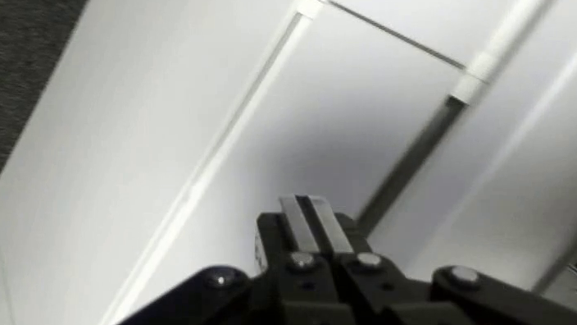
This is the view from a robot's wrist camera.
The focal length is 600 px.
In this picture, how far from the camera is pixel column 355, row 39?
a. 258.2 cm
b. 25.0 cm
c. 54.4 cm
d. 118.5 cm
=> c
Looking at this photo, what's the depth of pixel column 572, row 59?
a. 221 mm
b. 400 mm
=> b
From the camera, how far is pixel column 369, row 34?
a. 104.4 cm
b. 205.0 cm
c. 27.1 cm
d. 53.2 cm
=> d
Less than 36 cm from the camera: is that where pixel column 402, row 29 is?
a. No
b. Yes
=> a
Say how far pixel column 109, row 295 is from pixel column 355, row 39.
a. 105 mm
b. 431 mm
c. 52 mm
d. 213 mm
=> b
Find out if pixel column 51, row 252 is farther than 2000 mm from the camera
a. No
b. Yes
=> a
